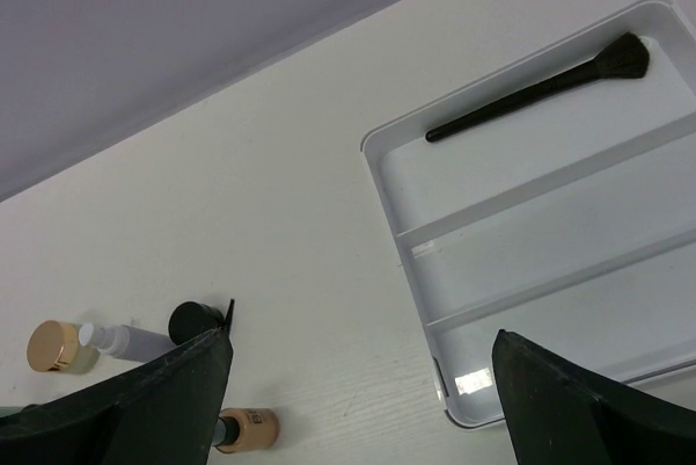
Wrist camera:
Which direction, left or right, in the camera's frame, would you tell someone to slide the tan bottle seen at (258, 431) so it sits level with the gripper side to side?
right
Suppose two copies of the white tray seen at (566, 223) slid sideways at the same speed in opposite directions. Which way, right or left, is the one that exits the photo first going?
right
